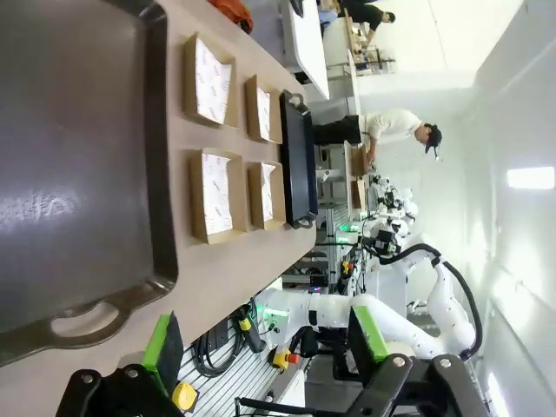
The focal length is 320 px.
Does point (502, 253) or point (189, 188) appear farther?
point (502, 253)

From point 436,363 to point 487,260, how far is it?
3.955 m

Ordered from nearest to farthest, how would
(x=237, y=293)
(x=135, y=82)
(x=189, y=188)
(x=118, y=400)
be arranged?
(x=118, y=400) < (x=135, y=82) < (x=189, y=188) < (x=237, y=293)

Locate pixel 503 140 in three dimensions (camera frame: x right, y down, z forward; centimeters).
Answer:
(236.5, -76.4, 255.4)

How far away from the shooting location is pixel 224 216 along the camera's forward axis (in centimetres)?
56.3

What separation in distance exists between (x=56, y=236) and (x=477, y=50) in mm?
4334

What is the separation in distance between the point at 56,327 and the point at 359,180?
2339 mm

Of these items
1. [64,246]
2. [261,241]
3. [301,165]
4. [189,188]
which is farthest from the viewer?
[301,165]

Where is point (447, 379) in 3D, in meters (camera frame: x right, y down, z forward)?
(0.055, 0.052, 0.079)

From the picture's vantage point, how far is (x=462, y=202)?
3890mm

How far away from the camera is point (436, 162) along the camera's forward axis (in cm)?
402.2

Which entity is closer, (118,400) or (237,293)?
(118,400)

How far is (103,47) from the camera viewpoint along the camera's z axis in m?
0.298

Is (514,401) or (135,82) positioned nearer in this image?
(135,82)

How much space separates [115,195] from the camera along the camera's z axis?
12.80 inches

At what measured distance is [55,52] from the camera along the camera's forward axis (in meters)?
0.237

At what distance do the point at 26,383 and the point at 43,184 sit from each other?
0.186m

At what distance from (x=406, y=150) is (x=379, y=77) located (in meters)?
1.144

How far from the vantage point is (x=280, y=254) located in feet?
2.714

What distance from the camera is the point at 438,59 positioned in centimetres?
324.1

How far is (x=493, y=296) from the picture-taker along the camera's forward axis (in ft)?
9.328

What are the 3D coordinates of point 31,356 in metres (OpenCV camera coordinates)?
(-0.219, 0.129, 0.206)

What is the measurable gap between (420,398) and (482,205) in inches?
160.74
